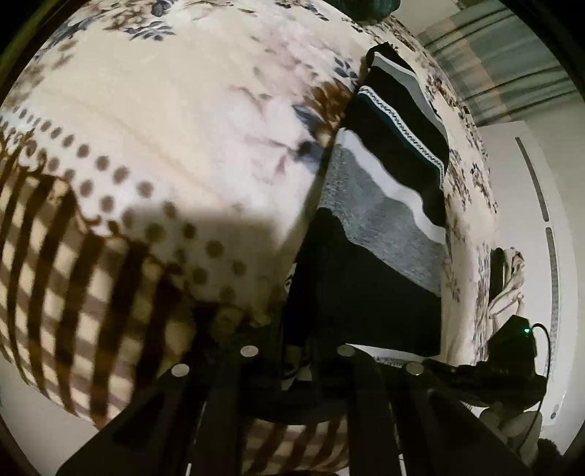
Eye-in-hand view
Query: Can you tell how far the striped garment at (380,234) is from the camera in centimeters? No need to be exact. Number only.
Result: 19
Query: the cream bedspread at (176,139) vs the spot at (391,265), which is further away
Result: spot at (391,265)
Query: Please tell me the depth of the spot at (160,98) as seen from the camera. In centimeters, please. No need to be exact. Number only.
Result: 11
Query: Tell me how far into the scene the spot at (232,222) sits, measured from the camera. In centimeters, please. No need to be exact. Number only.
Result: 13
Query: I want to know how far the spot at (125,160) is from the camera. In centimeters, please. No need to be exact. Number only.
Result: 10
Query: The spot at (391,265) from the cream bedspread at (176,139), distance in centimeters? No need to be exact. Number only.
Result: 20
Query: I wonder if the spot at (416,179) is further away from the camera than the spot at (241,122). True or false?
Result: true
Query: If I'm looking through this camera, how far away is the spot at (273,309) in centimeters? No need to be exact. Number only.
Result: 14
